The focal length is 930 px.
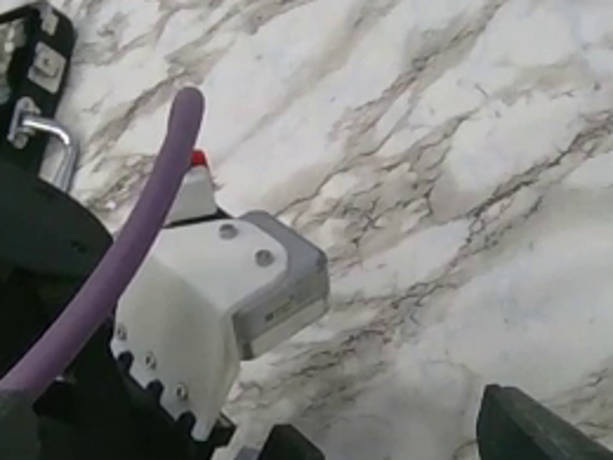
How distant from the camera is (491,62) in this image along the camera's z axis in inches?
17.68

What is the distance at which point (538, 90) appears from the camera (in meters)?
0.43

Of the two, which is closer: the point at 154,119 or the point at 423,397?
the point at 423,397

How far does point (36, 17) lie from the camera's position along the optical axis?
0.65m

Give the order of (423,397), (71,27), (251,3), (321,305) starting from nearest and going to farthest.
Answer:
(321,305) < (423,397) < (251,3) < (71,27)

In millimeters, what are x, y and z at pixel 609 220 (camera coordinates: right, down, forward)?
(124, -4, 382)

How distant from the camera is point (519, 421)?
0.12 meters

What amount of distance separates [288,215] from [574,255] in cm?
15.9

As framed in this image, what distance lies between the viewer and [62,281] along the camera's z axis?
0.23m

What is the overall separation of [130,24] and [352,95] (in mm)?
220

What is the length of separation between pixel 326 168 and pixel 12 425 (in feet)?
1.18

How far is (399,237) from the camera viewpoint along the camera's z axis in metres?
0.44

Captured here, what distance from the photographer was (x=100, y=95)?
0.63m

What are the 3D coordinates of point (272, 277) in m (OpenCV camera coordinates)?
(-0.011, 0.015, 0.293)

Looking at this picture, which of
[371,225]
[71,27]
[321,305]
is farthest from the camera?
[71,27]

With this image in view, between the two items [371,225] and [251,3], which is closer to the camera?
[371,225]

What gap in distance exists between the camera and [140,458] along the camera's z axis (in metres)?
0.30

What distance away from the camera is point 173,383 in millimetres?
301

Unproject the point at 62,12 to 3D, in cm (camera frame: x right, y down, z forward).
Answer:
(-18.4, -16.3, 70.5)

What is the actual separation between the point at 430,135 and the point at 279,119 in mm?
102

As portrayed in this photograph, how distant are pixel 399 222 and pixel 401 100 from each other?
6.8 cm

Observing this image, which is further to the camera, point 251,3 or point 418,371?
point 251,3

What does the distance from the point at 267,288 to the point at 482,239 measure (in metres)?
0.15
